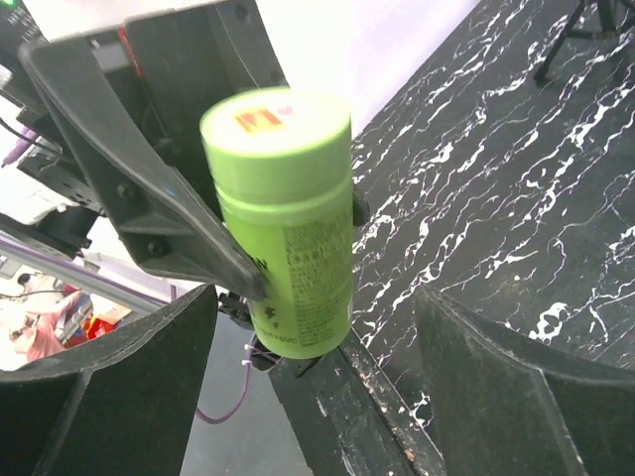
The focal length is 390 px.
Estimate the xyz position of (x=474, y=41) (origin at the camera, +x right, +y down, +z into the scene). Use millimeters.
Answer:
(294, -377, 723)

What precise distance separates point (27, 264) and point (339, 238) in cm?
77.7

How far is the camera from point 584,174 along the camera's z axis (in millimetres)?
455

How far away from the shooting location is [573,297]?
397 millimetres

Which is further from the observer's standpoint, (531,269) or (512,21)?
(512,21)

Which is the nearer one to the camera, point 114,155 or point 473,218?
point 114,155

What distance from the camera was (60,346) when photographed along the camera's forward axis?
1.276 m

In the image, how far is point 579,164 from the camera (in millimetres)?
466

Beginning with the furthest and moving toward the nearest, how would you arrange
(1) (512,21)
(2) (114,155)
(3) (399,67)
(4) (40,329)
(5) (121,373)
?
(4) (40,329)
(3) (399,67)
(1) (512,21)
(2) (114,155)
(5) (121,373)

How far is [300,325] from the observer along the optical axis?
0.516ft

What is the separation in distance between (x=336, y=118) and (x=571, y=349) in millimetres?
379

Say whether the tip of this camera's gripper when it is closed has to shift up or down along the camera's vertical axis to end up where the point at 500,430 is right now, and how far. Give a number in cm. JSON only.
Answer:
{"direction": "down", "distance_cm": 1.9}

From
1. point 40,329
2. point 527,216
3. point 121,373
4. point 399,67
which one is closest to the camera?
point 121,373

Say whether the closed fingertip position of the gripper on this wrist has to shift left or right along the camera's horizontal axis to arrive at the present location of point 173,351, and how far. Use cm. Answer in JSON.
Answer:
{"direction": "left", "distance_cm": 3.8}

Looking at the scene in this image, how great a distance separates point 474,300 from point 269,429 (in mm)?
348

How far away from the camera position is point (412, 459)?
42.9 centimetres

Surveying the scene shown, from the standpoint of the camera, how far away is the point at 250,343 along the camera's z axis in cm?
66.8

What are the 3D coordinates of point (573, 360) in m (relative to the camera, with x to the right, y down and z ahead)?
(0.052, 0.024, 0.078)

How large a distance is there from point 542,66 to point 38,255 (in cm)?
89.4

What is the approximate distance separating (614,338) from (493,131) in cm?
34.0

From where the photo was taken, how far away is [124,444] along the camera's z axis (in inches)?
3.10

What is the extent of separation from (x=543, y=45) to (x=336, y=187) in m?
0.659

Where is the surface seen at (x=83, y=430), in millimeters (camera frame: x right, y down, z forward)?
(-40, 32, 65)

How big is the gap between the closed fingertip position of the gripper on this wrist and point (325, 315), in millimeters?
14

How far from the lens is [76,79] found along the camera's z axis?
0.141 metres

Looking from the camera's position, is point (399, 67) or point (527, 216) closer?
point (527, 216)

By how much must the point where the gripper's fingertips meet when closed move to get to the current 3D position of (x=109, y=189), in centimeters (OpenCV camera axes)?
(-8.8, -4.2, 1.6)
